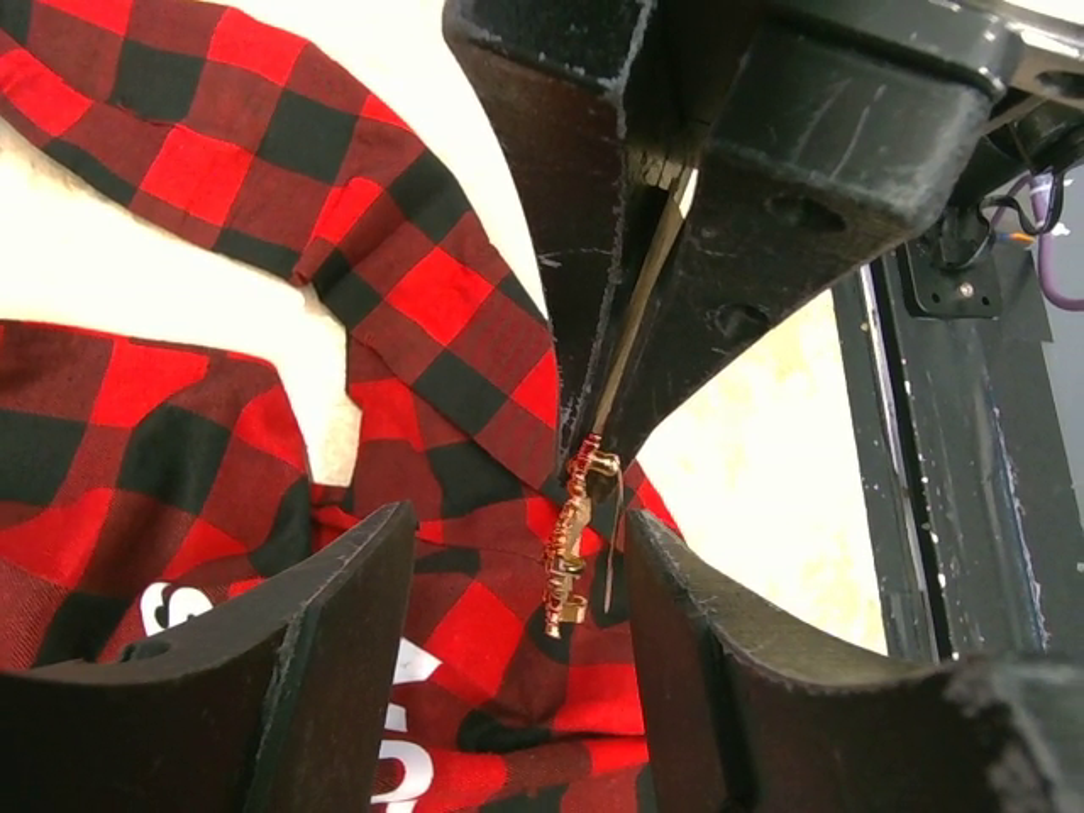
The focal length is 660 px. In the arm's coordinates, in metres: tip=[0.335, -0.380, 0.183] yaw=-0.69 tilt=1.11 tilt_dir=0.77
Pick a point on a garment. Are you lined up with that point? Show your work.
Garment: pixel (160, 492)
Spot straight below the gripper: (459, 550)
Offset right in the picture ~ -0.117 m
Offset up in the picture ~ 0.021 m
Picture right, in the arm's axes = (cos(yaw), sin(yaw)) = (cos(-0.69), sin(-0.69)) = (0.771, -0.637)
Picture up, in the arm's axes = (-sin(yaw), cos(yaw)) = (0.637, 0.771)
Move = offset right * picture right + offset up * picture up = -0.117 * (0.771, -0.637) + 0.021 * (0.637, 0.771) = (-0.077, 0.091) m
Goal = tip + move = (0.335, -0.380) + (-0.077, 0.091) = (0.258, -0.289) m
Distance to move = sqrt((-0.077)**2 + 0.091**2) = 0.119 m
Lined up (within 0.02 m)? 0.119 >= 0.02, so no
